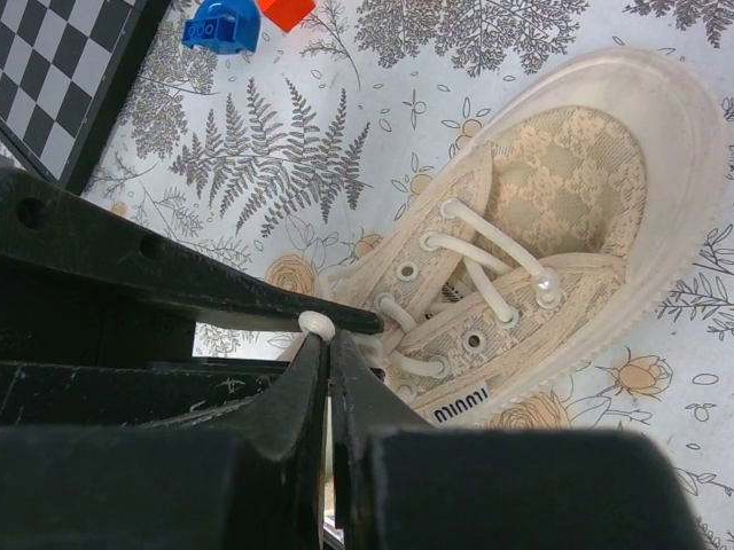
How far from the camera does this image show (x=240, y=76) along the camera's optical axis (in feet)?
1.064

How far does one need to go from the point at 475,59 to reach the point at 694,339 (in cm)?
16.3

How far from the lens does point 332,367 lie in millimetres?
115

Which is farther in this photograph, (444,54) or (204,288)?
(444,54)

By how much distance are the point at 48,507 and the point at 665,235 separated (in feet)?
0.630

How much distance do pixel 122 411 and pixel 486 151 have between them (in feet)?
0.520

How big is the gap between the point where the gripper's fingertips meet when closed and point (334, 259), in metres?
0.139

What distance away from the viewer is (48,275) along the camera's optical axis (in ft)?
0.402

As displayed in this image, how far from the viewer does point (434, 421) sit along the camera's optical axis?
18.6 centimetres

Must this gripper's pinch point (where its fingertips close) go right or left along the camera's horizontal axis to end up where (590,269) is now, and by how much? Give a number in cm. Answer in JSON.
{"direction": "right", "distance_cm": 9.0}

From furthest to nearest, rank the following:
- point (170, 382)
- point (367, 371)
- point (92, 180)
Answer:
point (92, 180)
point (170, 382)
point (367, 371)

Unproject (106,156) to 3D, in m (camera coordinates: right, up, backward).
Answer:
(-0.209, 0.095, -0.383)

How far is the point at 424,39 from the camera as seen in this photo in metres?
0.268

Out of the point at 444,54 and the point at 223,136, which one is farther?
the point at 223,136

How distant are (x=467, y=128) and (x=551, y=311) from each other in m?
0.113

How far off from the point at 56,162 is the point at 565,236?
37.9 cm

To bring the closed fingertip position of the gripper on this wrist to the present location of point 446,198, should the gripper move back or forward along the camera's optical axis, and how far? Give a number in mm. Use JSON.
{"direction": "forward", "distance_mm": 54}

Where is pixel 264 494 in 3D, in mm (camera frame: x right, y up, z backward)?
(-9, -19, -42)

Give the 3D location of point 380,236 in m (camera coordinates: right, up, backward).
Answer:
(0.007, 0.021, -0.273)

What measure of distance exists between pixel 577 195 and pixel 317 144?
155 mm

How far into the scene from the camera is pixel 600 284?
0.181 metres

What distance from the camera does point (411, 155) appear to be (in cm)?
26.7

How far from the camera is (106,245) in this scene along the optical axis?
0.127 m

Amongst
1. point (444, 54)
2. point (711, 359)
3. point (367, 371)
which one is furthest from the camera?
point (444, 54)

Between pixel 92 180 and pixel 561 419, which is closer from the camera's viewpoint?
pixel 561 419

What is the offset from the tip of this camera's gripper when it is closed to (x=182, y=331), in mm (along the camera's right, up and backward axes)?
(-59, -2, -35)

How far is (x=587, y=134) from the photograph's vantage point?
0.184m
